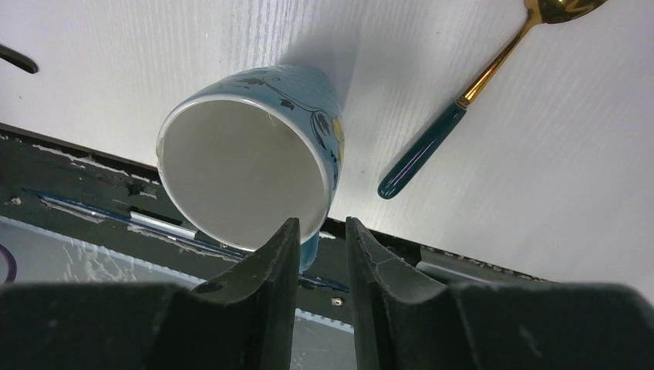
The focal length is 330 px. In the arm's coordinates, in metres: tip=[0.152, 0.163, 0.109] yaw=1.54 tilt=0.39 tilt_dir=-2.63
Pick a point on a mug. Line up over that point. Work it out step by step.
Mug: at (251, 142)
Where the gripper would land: (322, 220)
Gap right in the image ≈ -0.057 m
Gap up in the image ≈ 0.007 m
Image right, in the arm's axes = (cos(yaw), sin(yaw)) = (cos(1.54), sin(1.54)) = (0.031, 1.000)
Image up, in the arm's axes = (-sin(yaw), cos(yaw)) = (-1.000, 0.031)
Move = gap right * image right + gap up * image up = -0.057 * (0.031, 1.000) + 0.007 * (-1.000, 0.031) = (-0.009, -0.057) m
Goal = tip + move = (0.152, 0.163) + (-0.009, -0.057) = (0.143, 0.106) m
Length of the move = sqrt((-0.009)^2 + (-0.057)^2) = 0.058 m
Already lined up (within 0.02 m)? 0.058 >= 0.02, so no
